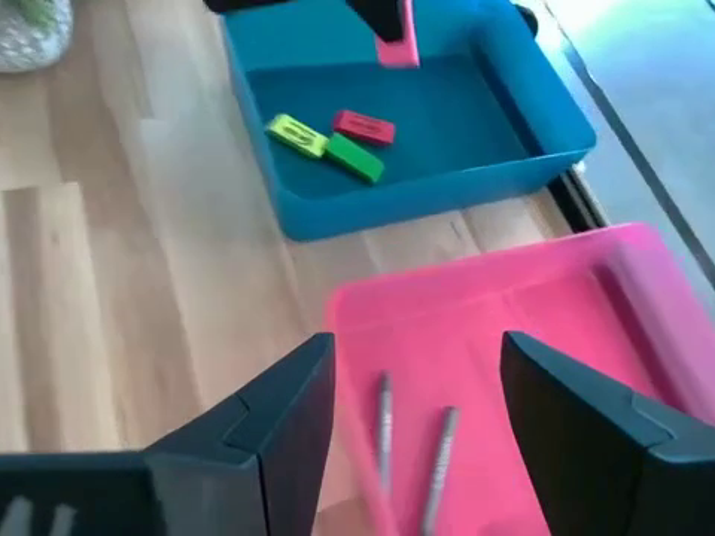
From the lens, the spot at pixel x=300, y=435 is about 0.073m away.
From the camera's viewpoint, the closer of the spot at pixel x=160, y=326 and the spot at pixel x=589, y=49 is the spot at pixel x=160, y=326.
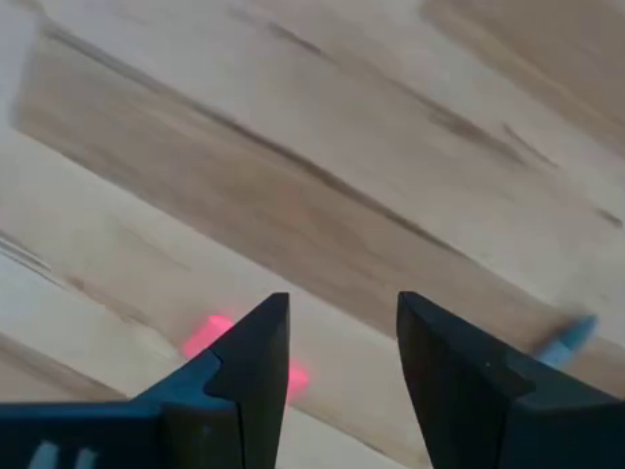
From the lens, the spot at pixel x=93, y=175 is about 0.156m away.
